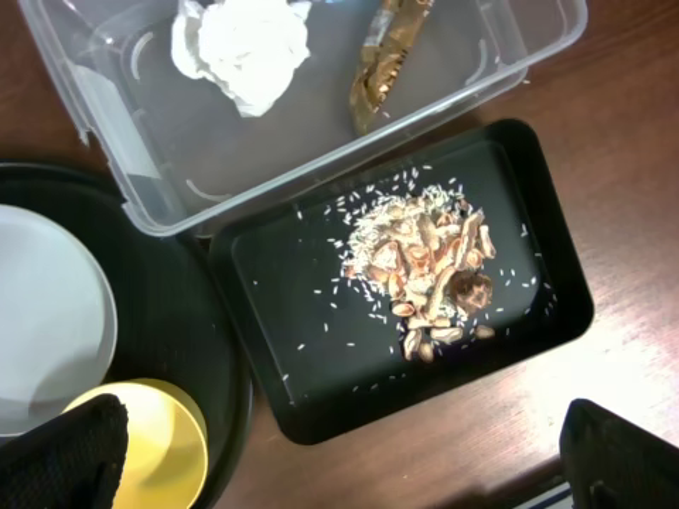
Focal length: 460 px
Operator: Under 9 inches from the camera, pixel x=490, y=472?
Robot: no
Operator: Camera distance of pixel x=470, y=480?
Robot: The depth is 16.2 inches.
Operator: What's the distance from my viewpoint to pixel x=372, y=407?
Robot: 15.2 inches.
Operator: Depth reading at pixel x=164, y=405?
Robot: It's roughly 15.1 inches from the lens.
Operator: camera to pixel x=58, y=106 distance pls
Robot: Roughly 14.8 inches.
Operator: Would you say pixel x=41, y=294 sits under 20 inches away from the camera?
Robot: yes
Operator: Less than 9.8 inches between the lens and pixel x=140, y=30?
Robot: no
